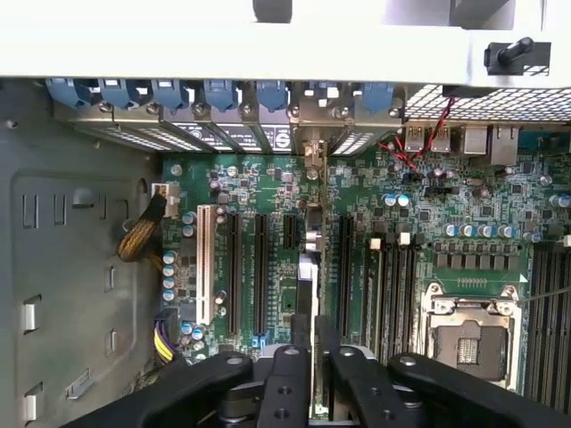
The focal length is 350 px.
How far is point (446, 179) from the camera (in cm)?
25.2
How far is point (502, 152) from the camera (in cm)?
22.4
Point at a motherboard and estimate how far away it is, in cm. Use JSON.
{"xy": [426, 259], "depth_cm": 25.8}
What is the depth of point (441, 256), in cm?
25.1
